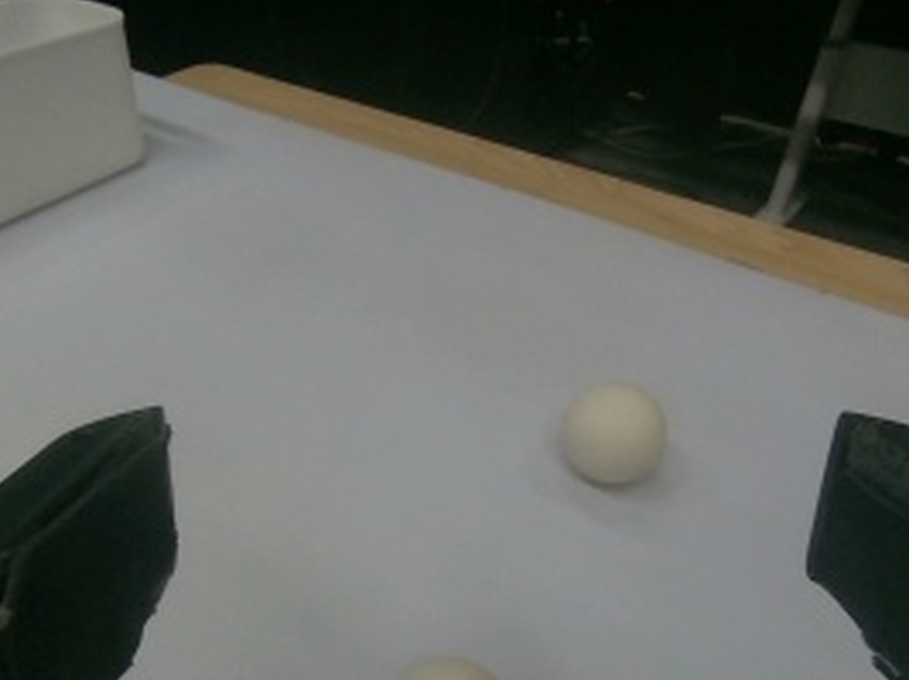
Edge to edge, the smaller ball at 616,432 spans 1.5 inches.
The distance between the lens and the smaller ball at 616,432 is 10.9 inches.
